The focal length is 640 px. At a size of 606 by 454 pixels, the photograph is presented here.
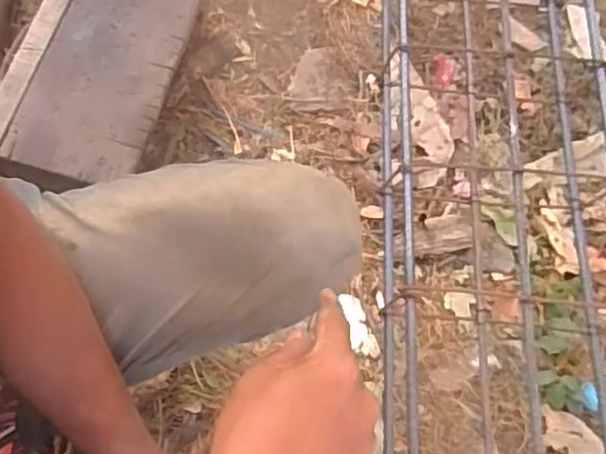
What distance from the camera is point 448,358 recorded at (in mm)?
826

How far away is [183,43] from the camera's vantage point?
0.80 meters

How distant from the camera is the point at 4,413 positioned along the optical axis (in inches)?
16.90

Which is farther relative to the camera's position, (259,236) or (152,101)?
(152,101)

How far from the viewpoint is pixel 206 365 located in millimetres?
769

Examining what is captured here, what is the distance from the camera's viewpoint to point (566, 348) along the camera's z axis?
2.747 ft

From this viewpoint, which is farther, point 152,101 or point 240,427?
point 152,101

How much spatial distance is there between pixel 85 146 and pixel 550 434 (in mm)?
642

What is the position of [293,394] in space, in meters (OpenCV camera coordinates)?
(-0.006, 0.091, 0.352)

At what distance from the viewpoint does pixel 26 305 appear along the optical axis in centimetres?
41.0

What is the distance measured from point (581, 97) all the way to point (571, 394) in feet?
1.42

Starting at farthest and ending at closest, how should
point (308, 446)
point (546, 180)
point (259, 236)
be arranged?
point (546, 180), point (259, 236), point (308, 446)

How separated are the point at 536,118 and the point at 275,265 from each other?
64.1 cm

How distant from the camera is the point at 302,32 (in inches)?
37.89

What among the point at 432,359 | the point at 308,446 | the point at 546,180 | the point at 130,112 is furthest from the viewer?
the point at 546,180

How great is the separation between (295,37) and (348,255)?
1.862 feet

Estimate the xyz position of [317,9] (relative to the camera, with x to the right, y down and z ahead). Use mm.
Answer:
(20, -329, 981)

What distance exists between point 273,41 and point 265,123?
0.14 meters

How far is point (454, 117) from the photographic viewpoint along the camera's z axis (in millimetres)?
956

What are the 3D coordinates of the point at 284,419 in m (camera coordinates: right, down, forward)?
(-0.010, 0.102, 0.344)

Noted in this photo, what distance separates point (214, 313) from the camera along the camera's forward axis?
476mm

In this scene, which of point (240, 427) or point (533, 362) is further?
point (533, 362)

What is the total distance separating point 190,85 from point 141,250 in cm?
44.7
